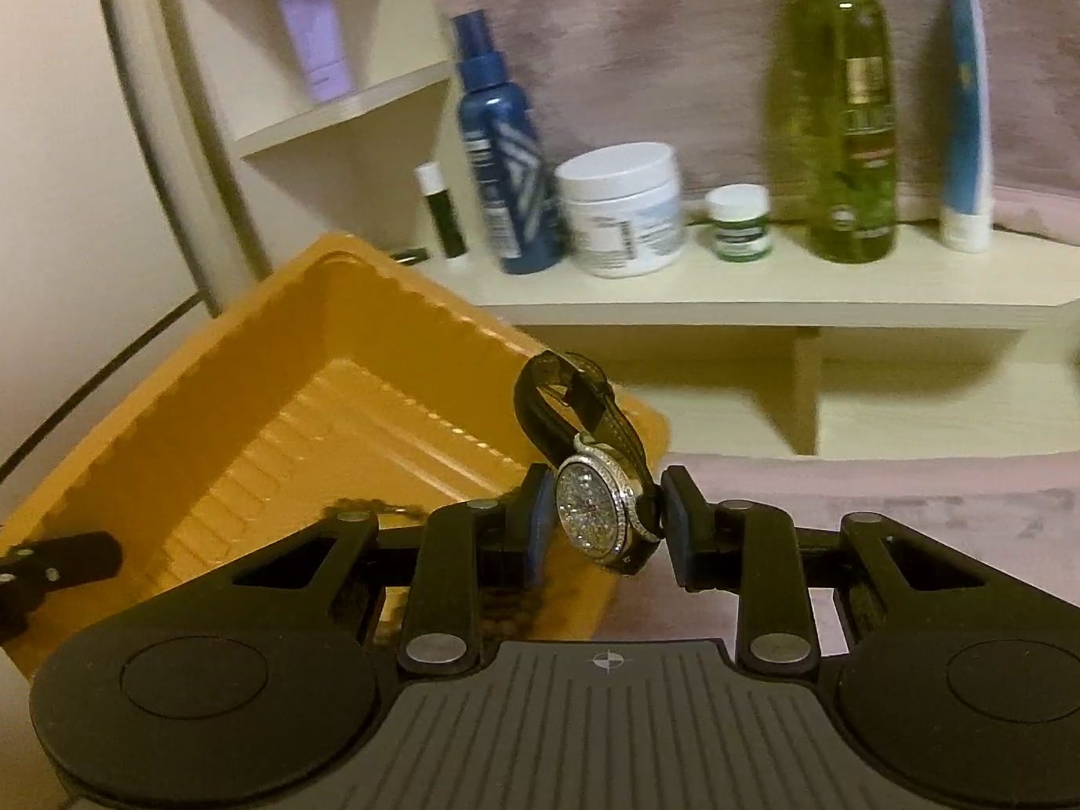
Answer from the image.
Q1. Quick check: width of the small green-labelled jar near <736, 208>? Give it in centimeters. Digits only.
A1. 3.0

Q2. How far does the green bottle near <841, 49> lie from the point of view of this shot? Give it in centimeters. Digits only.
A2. 22.4

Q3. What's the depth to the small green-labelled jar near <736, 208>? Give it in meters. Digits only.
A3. 0.286

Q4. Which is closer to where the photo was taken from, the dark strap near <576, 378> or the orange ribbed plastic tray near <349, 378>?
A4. dark strap

